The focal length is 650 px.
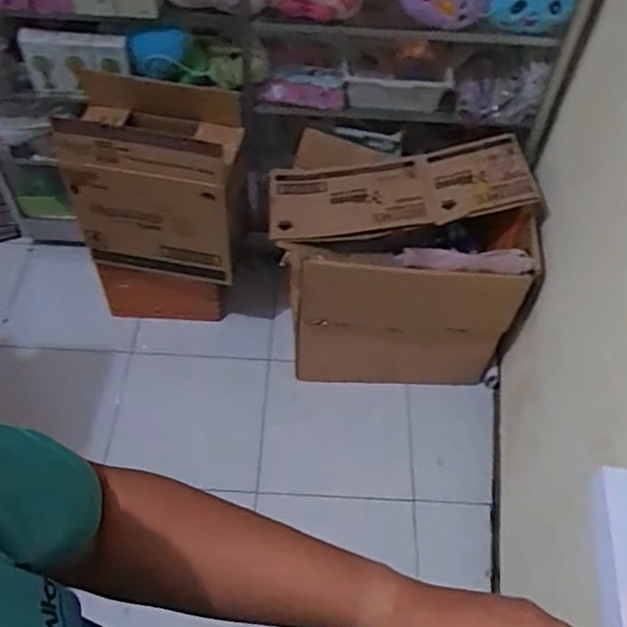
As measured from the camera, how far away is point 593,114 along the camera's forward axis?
1.555 meters

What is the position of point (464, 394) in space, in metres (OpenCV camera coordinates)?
(0.403, 0.215, 1.728)

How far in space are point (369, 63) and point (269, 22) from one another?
0.325m

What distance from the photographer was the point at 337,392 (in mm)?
1742

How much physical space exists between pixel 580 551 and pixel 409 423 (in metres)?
0.499

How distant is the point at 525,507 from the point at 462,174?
2.634 ft

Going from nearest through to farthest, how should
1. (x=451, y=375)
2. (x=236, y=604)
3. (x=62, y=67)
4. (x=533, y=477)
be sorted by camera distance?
1. (x=236, y=604)
2. (x=62, y=67)
3. (x=533, y=477)
4. (x=451, y=375)

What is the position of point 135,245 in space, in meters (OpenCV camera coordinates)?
(-0.420, -0.160, 1.530)

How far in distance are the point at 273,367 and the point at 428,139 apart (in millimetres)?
724

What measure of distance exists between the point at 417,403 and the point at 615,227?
2.136 ft

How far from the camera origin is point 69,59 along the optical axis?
4.533 feet

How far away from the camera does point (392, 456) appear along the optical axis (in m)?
1.674

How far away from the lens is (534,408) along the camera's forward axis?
1.587 m

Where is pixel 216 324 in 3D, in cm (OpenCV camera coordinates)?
(-27.3, 3.2, 183.2)

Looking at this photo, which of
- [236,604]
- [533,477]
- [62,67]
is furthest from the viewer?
[533,477]

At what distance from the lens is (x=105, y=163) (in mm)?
1346

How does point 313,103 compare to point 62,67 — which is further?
point 313,103

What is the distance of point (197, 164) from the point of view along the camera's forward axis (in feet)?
4.353

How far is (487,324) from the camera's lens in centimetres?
153.1

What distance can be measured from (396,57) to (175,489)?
54.10 inches

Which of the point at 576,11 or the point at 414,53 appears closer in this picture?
the point at 576,11

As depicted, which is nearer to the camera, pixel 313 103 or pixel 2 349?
pixel 313 103

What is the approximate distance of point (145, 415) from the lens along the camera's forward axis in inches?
69.79
